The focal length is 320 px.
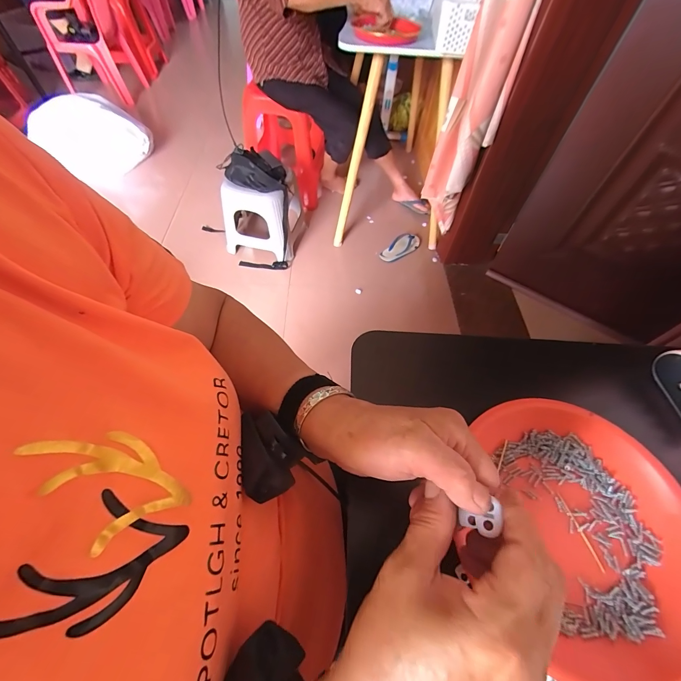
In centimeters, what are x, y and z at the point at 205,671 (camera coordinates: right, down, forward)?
(-6.6, 16.2, 15.7)

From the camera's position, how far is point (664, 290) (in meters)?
1.09

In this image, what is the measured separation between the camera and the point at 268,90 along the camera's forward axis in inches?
50.51

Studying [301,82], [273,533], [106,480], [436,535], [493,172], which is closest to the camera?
[106,480]

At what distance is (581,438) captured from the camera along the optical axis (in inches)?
11.66

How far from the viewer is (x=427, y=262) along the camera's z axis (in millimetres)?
1542

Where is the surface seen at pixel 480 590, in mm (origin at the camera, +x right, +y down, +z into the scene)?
(64, 115, 147)

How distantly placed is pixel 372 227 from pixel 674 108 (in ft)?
3.51

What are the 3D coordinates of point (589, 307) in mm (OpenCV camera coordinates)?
(1007, -132, 1297)

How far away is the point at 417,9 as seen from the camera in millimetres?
1204

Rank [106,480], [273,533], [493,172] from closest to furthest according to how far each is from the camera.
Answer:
[106,480], [273,533], [493,172]

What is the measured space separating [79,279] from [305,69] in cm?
149.2

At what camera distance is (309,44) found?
124.9cm

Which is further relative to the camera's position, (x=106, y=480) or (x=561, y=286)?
(x=561, y=286)

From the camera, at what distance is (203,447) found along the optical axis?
19.4 centimetres

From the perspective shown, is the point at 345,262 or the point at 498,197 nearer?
the point at 498,197

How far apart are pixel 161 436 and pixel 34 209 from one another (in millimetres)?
129

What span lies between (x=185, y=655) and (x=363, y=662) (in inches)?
3.27

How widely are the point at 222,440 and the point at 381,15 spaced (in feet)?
4.68

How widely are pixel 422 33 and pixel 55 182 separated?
128.1 centimetres

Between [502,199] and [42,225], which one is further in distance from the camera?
[502,199]

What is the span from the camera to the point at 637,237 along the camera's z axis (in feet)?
3.41

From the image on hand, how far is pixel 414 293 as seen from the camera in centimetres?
141.2
